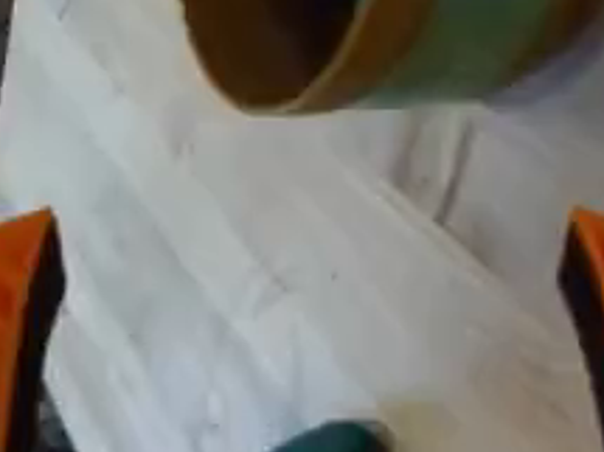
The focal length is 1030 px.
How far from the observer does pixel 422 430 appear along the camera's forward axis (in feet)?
1.40

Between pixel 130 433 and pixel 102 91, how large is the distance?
0.789ft

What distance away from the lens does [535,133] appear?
36.2cm

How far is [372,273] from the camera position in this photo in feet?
1.48

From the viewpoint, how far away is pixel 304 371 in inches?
19.90

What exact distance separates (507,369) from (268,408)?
0.617 feet

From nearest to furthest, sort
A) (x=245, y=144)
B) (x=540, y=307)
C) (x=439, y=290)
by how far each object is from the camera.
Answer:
(x=540, y=307) → (x=439, y=290) → (x=245, y=144)

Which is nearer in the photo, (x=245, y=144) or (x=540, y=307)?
(x=540, y=307)

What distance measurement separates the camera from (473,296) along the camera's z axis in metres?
0.40

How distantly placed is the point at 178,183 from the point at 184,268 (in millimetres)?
51

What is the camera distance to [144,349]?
0.68 metres

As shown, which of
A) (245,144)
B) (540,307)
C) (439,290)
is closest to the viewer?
(540,307)

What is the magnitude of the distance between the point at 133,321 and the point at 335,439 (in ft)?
0.90

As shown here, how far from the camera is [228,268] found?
1.869 ft

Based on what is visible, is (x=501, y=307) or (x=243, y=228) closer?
(x=501, y=307)

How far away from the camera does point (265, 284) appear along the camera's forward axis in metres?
0.54

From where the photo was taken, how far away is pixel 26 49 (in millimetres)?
876

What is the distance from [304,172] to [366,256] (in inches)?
2.50

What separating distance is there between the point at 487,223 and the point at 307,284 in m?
0.13

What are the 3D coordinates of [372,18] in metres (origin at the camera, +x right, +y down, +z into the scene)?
(0.020, -0.058, 0.287)

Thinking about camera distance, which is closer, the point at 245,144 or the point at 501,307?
the point at 501,307

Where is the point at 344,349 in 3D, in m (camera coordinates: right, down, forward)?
(0.019, 0.057, 0.472)

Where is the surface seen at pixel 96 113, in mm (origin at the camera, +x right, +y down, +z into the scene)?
(-147, -81, 735)
